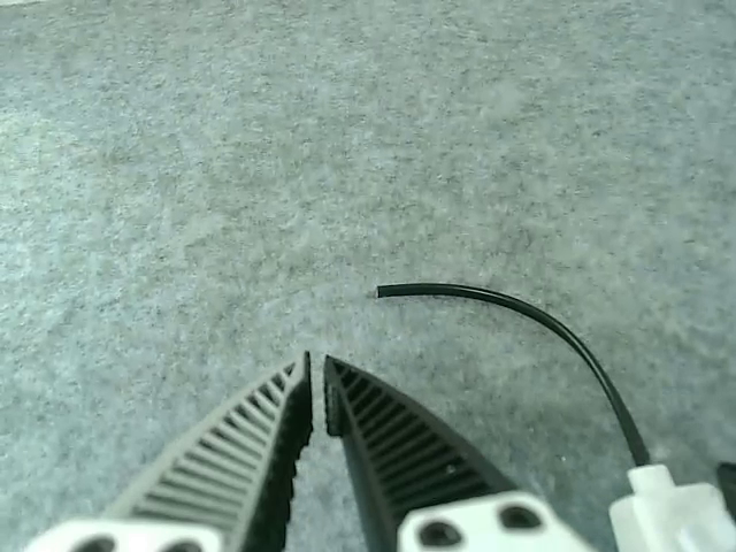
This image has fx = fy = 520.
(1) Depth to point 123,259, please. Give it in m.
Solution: Roughly 0.226 m
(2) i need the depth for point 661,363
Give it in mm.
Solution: Roughly 181 mm
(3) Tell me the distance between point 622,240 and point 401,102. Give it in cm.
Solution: Roughly 12.5 cm
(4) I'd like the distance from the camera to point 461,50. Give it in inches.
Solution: Roughly 11.1 in
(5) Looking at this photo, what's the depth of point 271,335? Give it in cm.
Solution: Roughly 19.8 cm
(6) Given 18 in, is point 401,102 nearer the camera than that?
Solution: Yep
